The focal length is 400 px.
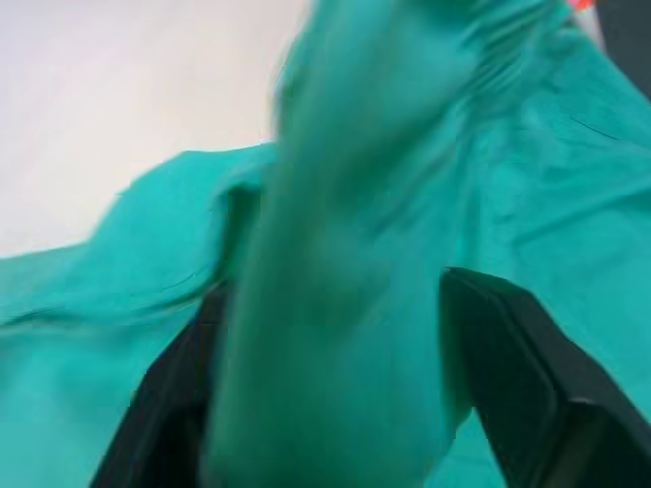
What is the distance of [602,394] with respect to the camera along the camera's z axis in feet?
0.196

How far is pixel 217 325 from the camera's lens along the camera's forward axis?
2.90 inches

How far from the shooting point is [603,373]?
6.2 centimetres

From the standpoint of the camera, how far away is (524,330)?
6.7 cm

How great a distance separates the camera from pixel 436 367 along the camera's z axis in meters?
0.087

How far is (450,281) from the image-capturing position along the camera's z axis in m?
0.088

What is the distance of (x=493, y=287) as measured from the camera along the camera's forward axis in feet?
0.254

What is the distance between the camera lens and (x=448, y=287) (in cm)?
8.8

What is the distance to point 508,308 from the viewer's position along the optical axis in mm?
71
